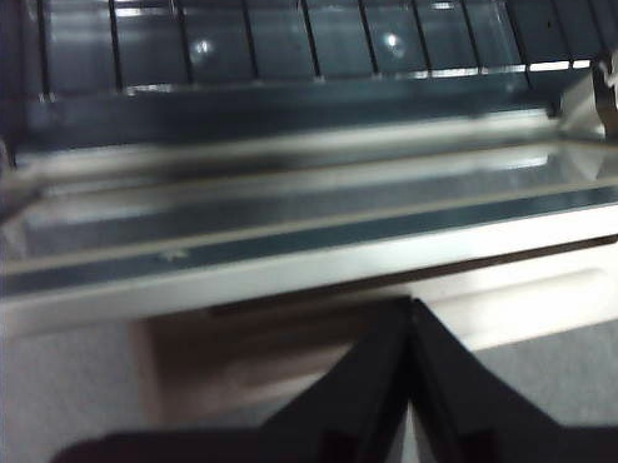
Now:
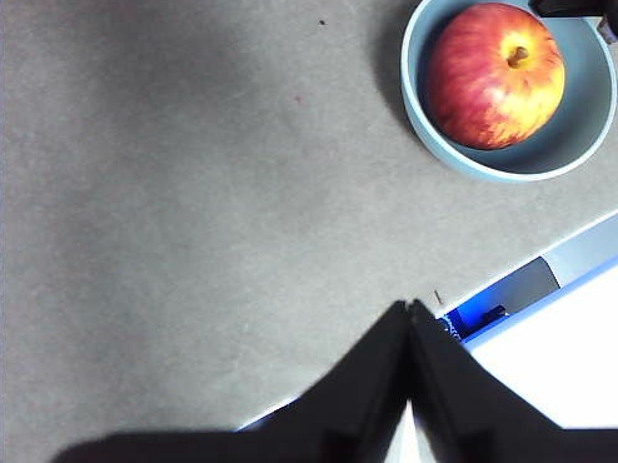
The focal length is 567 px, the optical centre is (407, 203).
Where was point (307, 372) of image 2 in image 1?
out of view
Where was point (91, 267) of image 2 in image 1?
out of view
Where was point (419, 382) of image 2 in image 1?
on the gripper
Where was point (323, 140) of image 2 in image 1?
out of view
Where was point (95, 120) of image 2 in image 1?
out of view
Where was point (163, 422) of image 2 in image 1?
out of view
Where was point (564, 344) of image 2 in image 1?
out of view
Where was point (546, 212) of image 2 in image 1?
out of view
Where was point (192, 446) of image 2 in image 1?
on the gripper
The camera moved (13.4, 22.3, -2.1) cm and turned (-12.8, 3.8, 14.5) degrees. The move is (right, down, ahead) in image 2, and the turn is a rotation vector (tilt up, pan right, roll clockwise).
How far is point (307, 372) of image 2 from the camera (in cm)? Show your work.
In image 1: out of view, so can't triangulate
Depth by eye ≈ 30.5 cm
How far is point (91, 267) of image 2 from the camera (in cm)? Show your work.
In image 1: out of view, so can't triangulate
Depth by eye ≈ 28.5 cm
